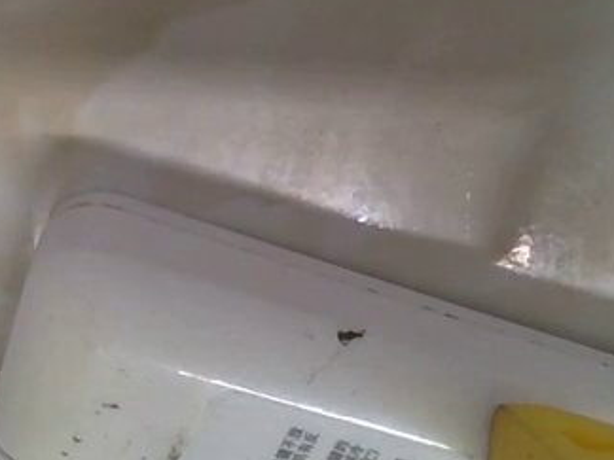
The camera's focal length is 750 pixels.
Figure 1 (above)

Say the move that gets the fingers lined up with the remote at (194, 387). You point straight at the remote at (194, 387) after moving 0.2 inches to the left and 0.3 inches up.
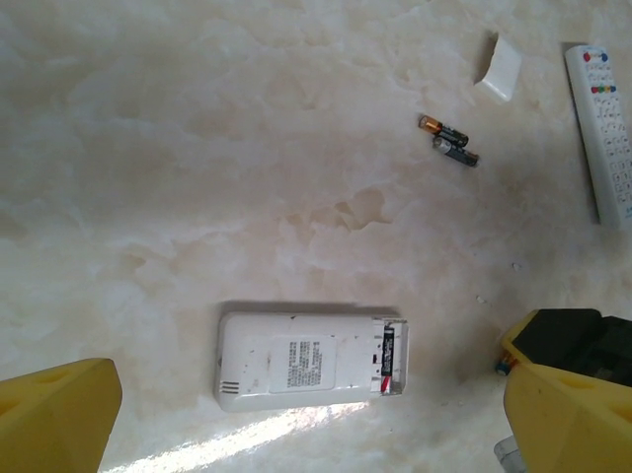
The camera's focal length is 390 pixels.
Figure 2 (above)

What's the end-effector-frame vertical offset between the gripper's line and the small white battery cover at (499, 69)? To line the gripper up with the small white battery cover at (499, 69) in its own frame, it must move 2.3 inches up.
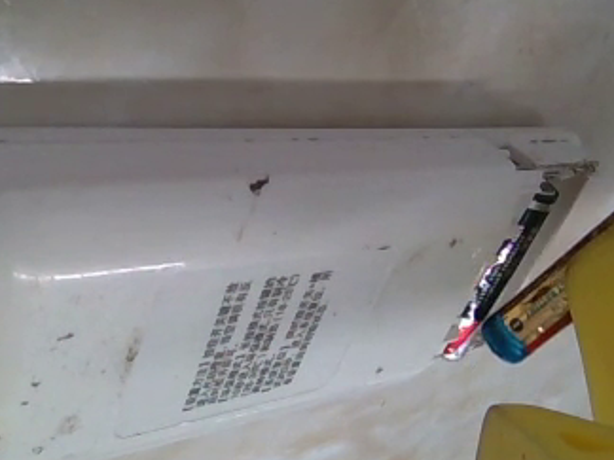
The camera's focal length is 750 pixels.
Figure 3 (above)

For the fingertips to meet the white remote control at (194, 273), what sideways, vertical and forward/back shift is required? Seen from the gripper's frame, the fingertips reach the white remote control at (194, 273) by moving 0.2 inches to the left, 0.7 inches up and 0.4 inches forward.
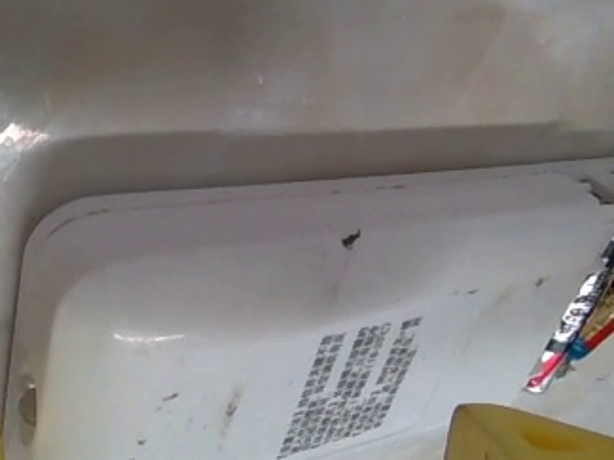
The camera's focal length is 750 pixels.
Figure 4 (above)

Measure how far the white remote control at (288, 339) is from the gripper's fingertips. Distance from the fingertips to the white remote control at (288, 339): 0.6 inches.
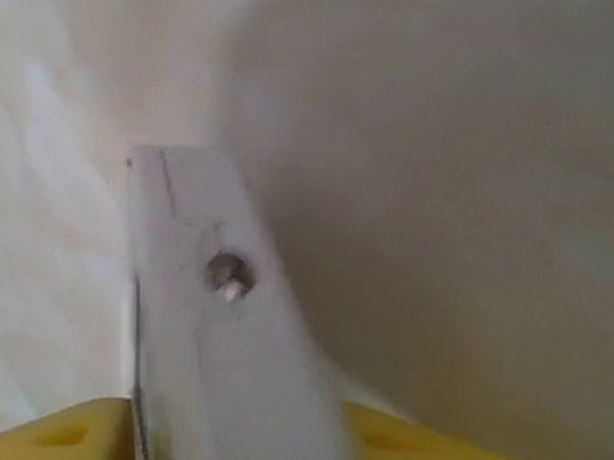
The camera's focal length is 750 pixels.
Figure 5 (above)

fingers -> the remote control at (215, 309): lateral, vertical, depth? Measured from the fingertips in the gripper frame, the remote control at (215, 309) lies 0.0 inches to the left, 1.1 inches up and 0.5 inches back.
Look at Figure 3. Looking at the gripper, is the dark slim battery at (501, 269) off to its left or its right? To bring the tool in line with the dark slim battery at (501, 269), nudge it right.
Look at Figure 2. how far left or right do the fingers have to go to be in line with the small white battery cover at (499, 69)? The lateral shift required before the jaws line up with the small white battery cover at (499, 69) is 6.2 inches to the right.
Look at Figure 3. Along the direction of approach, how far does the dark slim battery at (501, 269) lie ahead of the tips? Counting only the direction the gripper points, the dark slim battery at (501, 269) is ahead of the jaw tips by 1.9 inches.
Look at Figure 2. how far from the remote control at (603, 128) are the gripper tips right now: The gap between the jaw tips and the remote control at (603, 128) is about 16.4 inches.
